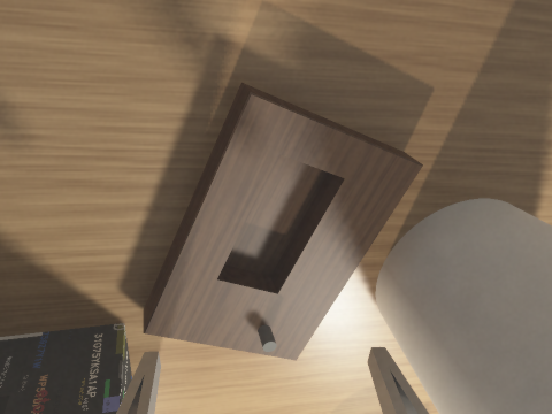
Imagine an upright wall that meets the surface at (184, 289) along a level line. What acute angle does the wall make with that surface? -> 90°
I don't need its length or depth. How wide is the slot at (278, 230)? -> 2.8 cm
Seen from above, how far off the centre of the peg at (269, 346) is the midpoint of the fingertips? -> 3.6 cm
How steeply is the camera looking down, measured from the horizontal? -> 57°
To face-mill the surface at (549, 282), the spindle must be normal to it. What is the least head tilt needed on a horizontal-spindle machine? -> 3°
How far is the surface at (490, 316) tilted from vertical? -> 4°
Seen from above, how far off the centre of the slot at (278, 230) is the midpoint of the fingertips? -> 2.2 cm
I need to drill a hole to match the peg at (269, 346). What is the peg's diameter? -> 0.6 cm
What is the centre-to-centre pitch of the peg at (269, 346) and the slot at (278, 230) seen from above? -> 5.0 cm
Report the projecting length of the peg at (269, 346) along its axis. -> 1.0 cm
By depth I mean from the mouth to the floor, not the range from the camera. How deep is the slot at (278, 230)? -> 1.2 cm
